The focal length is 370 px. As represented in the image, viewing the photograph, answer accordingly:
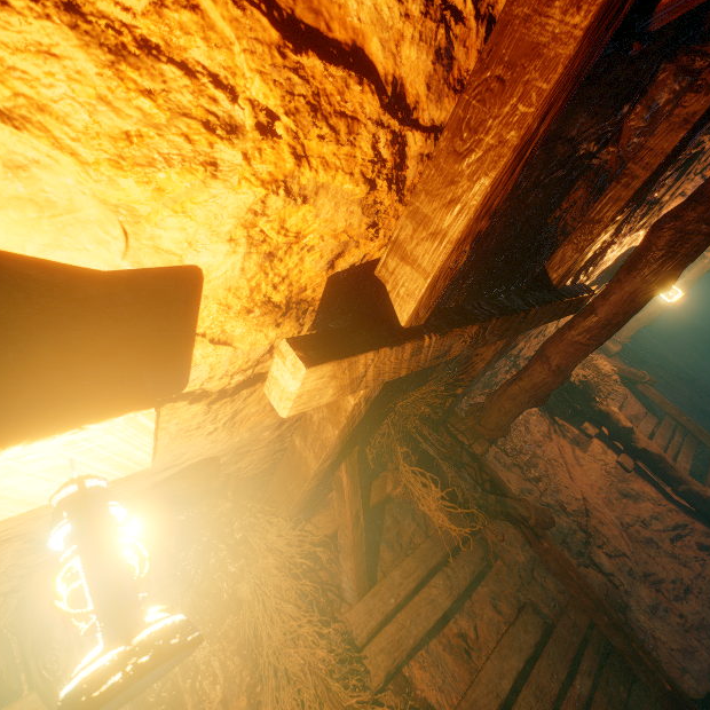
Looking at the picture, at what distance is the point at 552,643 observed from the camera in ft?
11.1

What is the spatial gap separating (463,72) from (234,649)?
3399mm

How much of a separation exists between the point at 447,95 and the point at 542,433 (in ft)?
20.3

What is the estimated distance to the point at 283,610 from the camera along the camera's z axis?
238cm

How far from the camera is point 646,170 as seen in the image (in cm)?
232

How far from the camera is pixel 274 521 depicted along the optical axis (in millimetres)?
2705

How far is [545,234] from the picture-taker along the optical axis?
3044 mm

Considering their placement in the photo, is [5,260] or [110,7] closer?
[110,7]

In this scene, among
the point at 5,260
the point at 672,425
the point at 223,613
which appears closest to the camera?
the point at 5,260

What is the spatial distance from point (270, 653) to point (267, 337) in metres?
2.09

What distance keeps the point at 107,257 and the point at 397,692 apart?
11.4ft

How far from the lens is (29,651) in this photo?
1.95 meters

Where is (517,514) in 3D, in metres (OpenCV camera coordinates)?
(1.66, 1.63, 3.76)

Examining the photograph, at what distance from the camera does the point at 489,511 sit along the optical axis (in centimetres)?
369

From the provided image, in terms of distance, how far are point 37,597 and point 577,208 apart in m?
4.60

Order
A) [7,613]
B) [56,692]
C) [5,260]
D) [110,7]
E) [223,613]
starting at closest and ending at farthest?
[110,7]
[5,260]
[56,692]
[7,613]
[223,613]

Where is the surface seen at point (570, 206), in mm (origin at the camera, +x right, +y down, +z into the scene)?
(1749, -1203, 2958)

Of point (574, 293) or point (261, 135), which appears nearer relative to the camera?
point (261, 135)

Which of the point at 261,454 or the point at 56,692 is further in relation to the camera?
the point at 261,454

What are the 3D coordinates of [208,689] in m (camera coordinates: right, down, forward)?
(-0.91, 2.09, 2.31)

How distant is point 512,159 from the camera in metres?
1.16

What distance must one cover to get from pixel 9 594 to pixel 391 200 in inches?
112

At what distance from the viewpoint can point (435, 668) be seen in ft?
10.1
